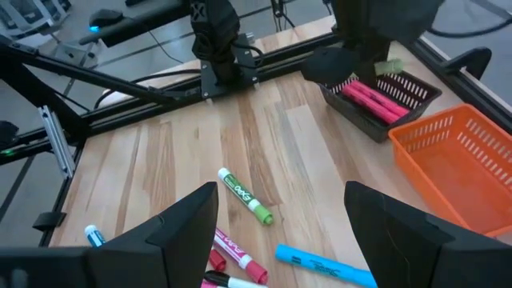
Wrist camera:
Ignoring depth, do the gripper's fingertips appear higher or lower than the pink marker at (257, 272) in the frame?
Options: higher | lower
higher
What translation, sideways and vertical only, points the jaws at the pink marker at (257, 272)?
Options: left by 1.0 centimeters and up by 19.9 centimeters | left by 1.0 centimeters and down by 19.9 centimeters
left by 1.0 centimeters and down by 19.9 centimeters
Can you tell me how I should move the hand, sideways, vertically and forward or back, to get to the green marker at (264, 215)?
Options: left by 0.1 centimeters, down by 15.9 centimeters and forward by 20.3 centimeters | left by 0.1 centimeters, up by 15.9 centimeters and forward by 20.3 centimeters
left by 0.1 centimeters, down by 15.9 centimeters and forward by 20.3 centimeters
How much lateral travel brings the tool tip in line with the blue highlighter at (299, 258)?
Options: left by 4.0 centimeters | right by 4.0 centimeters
right by 4.0 centimeters
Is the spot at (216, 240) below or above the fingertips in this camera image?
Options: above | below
below
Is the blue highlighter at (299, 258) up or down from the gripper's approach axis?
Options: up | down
down
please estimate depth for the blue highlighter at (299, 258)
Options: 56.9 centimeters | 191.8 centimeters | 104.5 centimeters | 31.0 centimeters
31.0 centimeters
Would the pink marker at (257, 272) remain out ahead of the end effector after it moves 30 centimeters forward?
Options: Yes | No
No
